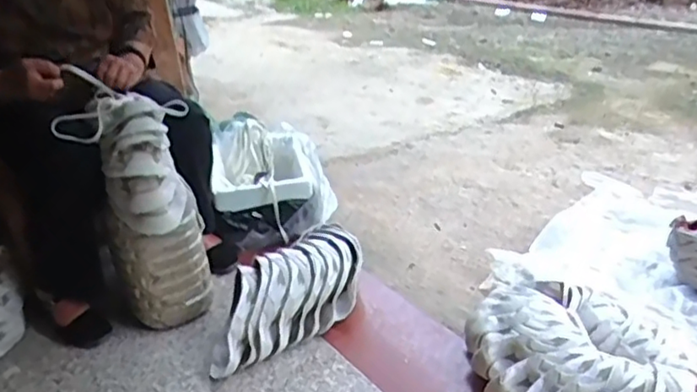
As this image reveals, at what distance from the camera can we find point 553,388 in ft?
3.328

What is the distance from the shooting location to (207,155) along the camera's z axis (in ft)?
5.015

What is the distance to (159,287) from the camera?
1352 millimetres

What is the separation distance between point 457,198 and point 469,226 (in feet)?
0.645

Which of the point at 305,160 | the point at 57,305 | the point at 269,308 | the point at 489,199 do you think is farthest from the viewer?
the point at 489,199

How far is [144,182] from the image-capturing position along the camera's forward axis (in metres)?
1.234

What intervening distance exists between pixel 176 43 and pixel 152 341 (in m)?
1.399

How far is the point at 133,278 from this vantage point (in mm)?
1328

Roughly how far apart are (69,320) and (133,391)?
294mm

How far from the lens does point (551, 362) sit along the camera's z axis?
103.2 cm

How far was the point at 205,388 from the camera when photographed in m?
1.216

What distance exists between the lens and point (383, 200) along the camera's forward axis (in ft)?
6.458

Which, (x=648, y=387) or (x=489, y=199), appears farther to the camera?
(x=489, y=199)

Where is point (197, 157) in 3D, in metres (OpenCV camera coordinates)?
(-0.351, -0.090, 1.475)

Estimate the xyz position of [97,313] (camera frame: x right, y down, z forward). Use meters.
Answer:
(-0.557, 0.261, 1.404)

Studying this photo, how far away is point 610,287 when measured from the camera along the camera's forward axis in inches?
53.75

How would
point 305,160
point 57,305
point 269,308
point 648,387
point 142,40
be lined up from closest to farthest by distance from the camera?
1. point 648,387
2. point 269,308
3. point 57,305
4. point 142,40
5. point 305,160

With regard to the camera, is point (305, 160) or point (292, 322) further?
point (305, 160)

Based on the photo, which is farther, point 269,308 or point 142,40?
point 142,40

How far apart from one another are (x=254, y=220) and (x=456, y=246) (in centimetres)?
54.7

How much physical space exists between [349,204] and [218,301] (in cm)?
61.6

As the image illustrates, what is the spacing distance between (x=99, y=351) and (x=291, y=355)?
0.425m

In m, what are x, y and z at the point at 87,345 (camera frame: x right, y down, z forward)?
(-0.567, 0.324, 1.374)
